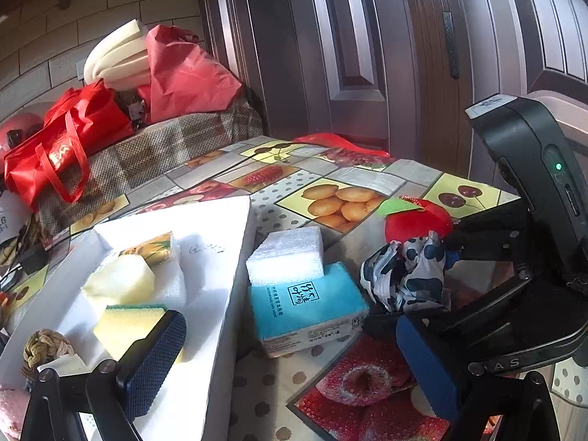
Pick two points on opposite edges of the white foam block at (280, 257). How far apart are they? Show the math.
Real span ≈ 5.2 cm
Opposite edges: (246, 262), (323, 251)
Span in pixels = √((323 - 246)² + (262 - 251)²) = 78 px
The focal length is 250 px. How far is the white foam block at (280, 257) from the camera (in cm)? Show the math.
Distance = focal length × real span / span in pixels = 250 × 5.2 / 78 = 16.7 cm
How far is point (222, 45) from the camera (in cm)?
67.2
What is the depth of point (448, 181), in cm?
32.2
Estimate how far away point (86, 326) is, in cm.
18.6
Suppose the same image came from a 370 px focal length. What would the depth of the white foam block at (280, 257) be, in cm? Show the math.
Distance = focal length × real span / span in pixels = 370 × 5.2 / 78 = 24.7 cm
